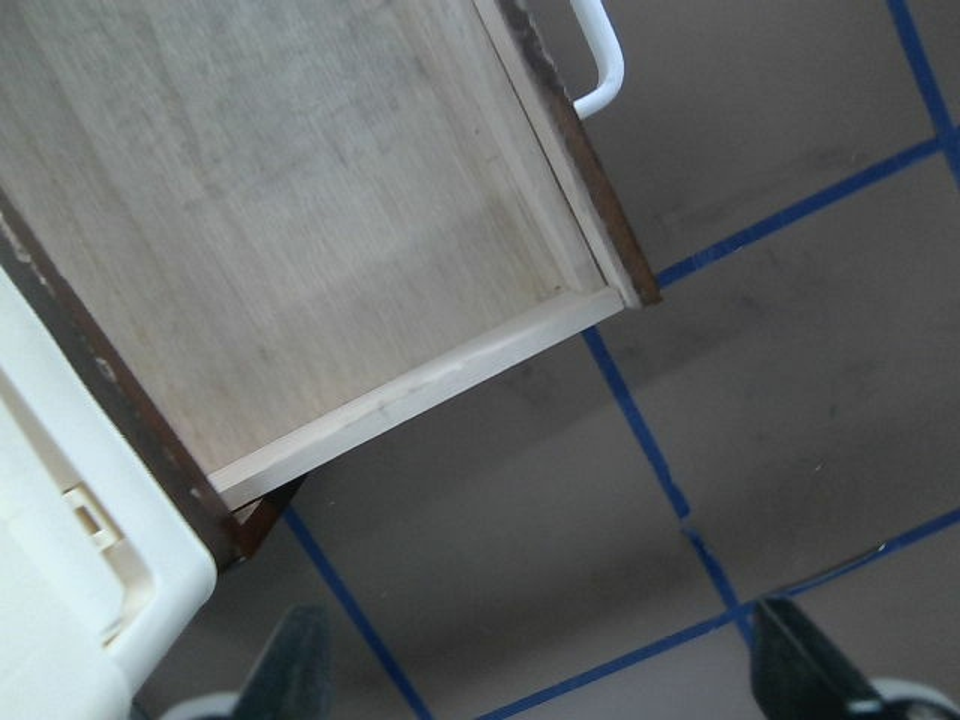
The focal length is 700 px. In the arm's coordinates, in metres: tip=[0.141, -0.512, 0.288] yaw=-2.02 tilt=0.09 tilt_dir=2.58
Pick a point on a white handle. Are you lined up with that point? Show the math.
White handle: pixel (597, 30)
Spot straight below the gripper: (509, 367)
Gap right in the picture ≈ 0.035 m
Gap up in the picture ≈ 0.163 m
Picture right, in the arm's axes = (cos(yaw), sin(yaw)) = (cos(-2.02), sin(-2.02)) = (-0.434, -0.901)
Picture up, in the arm's axes = (-sin(yaw), cos(yaw)) = (0.901, -0.434)
Move = gap right * picture right + gap up * picture up = 0.035 * (-0.434, -0.901) + 0.163 * (0.901, -0.434) = (0.132, -0.102) m
Target = tip + move = (0.141, -0.512) + (0.132, -0.102) = (0.273, -0.614) m
Length of the move = sqrt(0.132^2 + (-0.102)^2) = 0.167 m
Lined up (within 0.02 m)? 0.167 >= 0.02, so no
